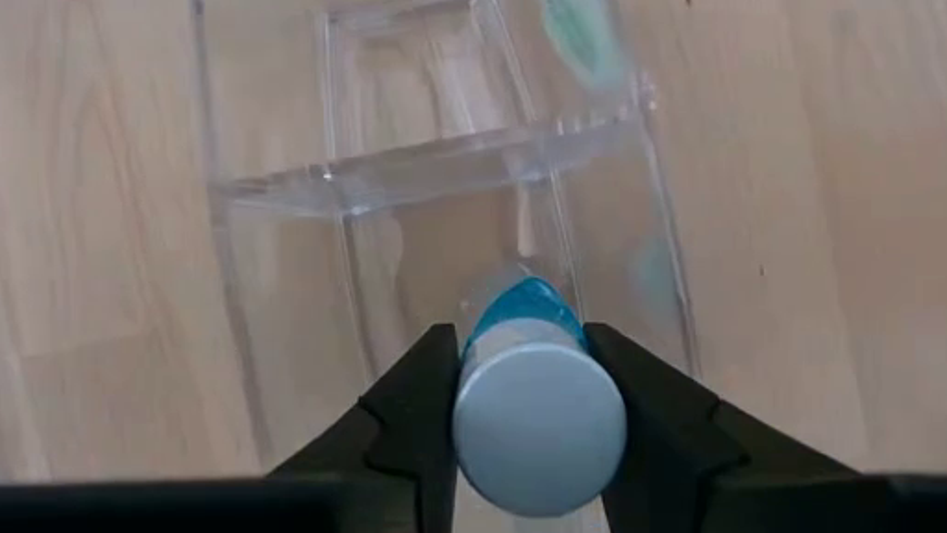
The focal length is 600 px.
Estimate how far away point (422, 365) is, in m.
0.085
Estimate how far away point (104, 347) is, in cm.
16.9
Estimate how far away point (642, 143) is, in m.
0.169
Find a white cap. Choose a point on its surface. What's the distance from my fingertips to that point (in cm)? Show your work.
Where the fingertips would meet: pixel (527, 351), depth ≈ 10.9 cm
White cap: pixel (539, 421), depth ≈ 7.7 cm
Ahead = object depth - fingertip depth = 7.7 - 10.9 = -3.2 cm
Right of the fingertips ≈ -0.2 cm
Down from the fingertips ≈ 0.4 cm
Distance = sqrt(ahead^2 + right^2 + down^2) = sqrt((-3.2)^2 + (-0.2)^2 + 0.4^2) = 3.2 cm
